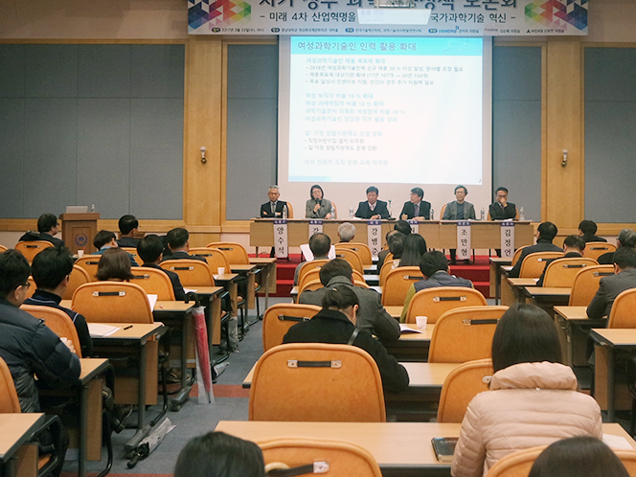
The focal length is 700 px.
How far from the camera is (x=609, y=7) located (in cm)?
1114

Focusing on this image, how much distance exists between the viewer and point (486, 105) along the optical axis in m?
11.1

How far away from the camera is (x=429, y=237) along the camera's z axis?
9585 mm

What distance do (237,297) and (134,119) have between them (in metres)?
6.32

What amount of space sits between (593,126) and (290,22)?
17.1 feet

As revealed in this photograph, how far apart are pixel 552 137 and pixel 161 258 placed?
773 centimetres

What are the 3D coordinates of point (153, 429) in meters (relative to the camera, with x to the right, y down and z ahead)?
(-0.92, 1.07, 4.05)

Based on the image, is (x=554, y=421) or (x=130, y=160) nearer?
(x=554, y=421)

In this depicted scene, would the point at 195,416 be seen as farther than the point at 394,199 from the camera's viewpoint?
No

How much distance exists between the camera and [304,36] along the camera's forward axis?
1140 centimetres

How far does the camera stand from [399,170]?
1124 cm

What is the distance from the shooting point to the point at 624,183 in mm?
11235

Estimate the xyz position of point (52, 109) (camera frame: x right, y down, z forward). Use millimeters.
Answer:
(-4402, -2148, 12164)

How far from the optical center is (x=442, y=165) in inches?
440

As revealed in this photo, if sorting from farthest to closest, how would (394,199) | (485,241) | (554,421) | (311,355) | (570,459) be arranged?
(394,199), (485,241), (311,355), (554,421), (570,459)

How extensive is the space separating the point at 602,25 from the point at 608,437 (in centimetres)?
1074

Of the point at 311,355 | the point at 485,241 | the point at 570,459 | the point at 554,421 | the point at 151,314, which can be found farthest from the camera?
the point at 485,241

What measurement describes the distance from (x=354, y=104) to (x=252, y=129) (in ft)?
5.79

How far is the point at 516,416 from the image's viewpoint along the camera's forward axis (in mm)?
1726

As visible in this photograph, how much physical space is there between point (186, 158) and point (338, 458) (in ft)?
35.2

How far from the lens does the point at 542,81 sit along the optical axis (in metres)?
11.3

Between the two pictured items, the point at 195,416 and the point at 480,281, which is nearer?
the point at 195,416

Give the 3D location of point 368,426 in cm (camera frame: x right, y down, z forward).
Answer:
(16, 61, 227)
